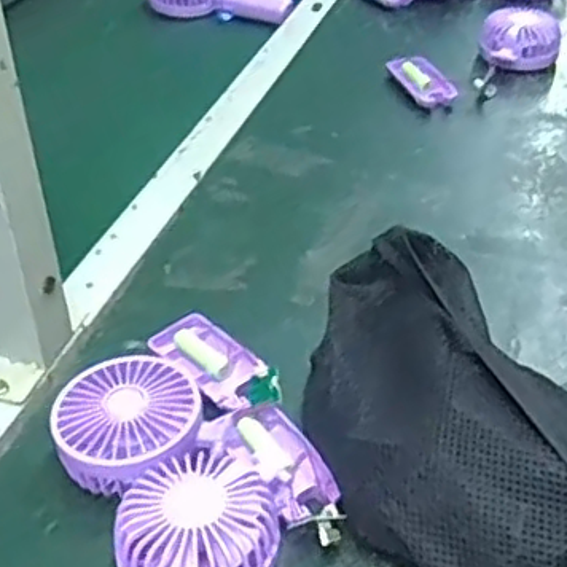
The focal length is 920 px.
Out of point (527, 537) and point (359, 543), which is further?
point (359, 543)

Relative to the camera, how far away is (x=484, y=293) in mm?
699

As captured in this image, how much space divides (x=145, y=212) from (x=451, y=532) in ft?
1.429

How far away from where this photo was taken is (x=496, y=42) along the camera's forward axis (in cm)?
100.6

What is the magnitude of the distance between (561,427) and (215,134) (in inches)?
20.70

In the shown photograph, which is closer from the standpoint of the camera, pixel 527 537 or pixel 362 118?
pixel 527 537

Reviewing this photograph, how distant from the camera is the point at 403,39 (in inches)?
42.14

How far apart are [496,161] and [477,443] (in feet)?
1.446

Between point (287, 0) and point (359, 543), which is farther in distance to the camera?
point (287, 0)

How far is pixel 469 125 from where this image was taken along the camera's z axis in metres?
0.935

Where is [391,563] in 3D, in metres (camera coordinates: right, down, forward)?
(0.060, 0.156, 0.516)

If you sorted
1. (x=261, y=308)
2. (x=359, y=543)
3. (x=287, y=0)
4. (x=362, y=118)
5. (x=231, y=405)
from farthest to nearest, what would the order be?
(x=287, y=0), (x=362, y=118), (x=261, y=308), (x=231, y=405), (x=359, y=543)

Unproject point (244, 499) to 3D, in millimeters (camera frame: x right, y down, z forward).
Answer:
(-21, 117, 506)

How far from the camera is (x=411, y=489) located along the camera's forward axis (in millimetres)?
492

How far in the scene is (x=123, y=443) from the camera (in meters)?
0.550

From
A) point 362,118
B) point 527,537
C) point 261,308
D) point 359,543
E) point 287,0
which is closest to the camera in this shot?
point 527,537

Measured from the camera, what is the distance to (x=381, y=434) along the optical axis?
0.517 m

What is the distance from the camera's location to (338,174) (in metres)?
0.839

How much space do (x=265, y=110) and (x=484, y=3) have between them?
16.60 inches

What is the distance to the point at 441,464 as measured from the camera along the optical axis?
491mm

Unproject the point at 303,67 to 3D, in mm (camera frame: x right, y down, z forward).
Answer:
(22, -236, 994)

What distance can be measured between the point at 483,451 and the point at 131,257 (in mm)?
370

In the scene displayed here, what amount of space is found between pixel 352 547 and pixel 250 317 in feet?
0.715
